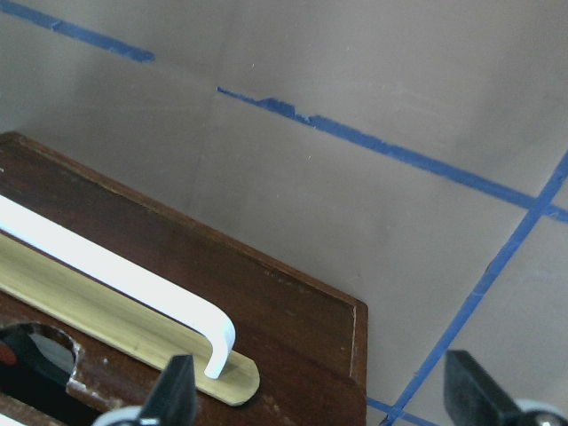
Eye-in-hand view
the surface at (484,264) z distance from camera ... 320 mm.
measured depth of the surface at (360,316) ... 340 mm.
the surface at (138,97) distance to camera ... 321 mm.
